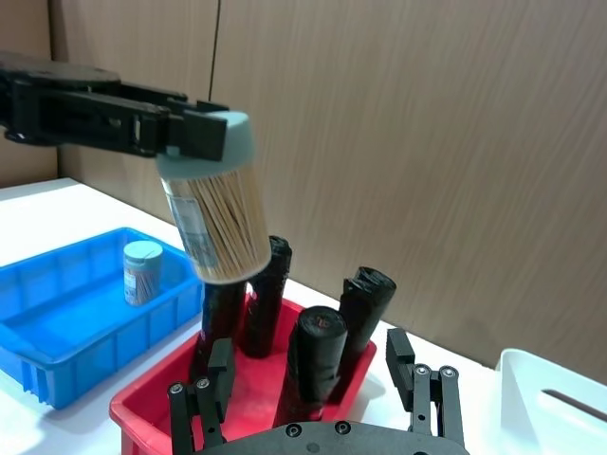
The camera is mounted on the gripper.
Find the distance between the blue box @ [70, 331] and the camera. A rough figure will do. 45 centimetres.
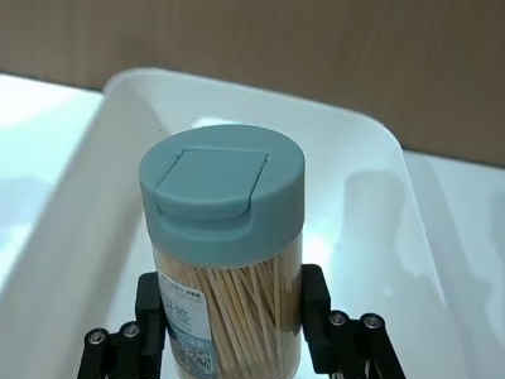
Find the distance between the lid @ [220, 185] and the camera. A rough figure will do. 12 centimetres.
